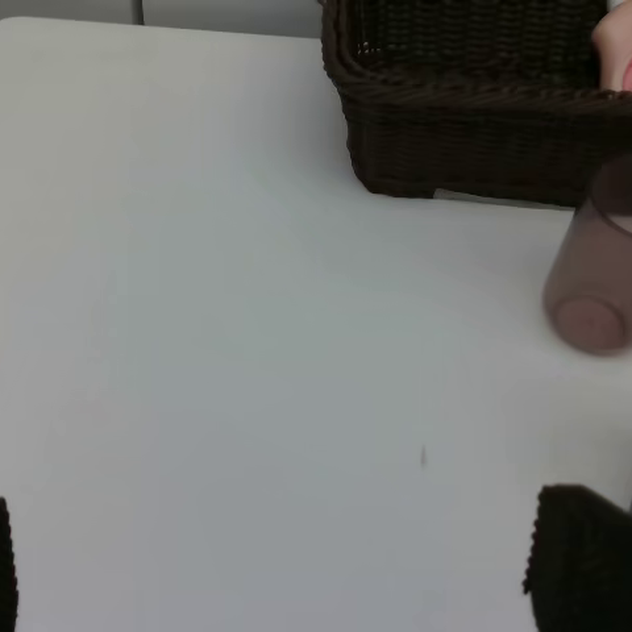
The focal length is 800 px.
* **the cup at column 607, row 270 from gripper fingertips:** 34 centimetres
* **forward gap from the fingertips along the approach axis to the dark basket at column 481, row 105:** 36 centimetres
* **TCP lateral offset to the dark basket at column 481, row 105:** Right by 13 centimetres
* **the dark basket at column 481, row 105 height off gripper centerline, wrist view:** Up by 1 centimetre
